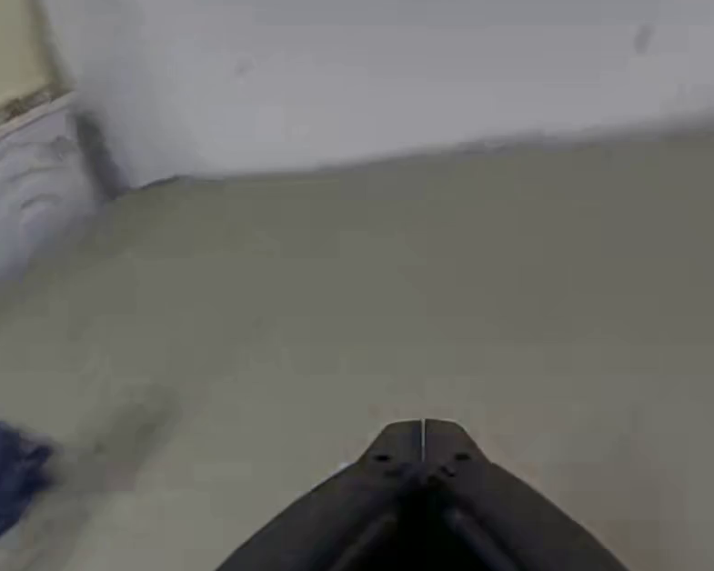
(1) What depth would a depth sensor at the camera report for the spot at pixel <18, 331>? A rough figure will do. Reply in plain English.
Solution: Relative to the camera, the spot at pixel <18, 331> sits at a depth of 89 centimeters.
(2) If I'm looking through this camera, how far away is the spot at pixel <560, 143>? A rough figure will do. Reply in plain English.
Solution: The estimated depth of the spot at pixel <560, 143> from the camera is 106 centimeters.
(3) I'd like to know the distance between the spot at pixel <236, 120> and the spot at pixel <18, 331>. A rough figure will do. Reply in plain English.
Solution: From the spot at pixel <236, 120> to the spot at pixel <18, 331> it is 75 centimeters.
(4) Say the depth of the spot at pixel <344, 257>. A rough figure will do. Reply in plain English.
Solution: The depth of the spot at pixel <344, 257> is 92 centimeters.
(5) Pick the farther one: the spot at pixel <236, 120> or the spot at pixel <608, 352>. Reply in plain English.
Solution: In this photo, of the spot at pixel <236, 120> and the spot at pixel <608, 352>, the more distant one is the spot at pixel <236, 120>.
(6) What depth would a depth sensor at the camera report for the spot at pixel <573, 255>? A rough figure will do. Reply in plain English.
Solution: The range from the camera to the spot at pixel <573, 255> is 74 centimeters.
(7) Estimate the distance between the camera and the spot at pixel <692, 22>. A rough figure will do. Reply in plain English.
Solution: From where the picture was taken, the spot at pixel <692, 22> is about 83 centimeters away.
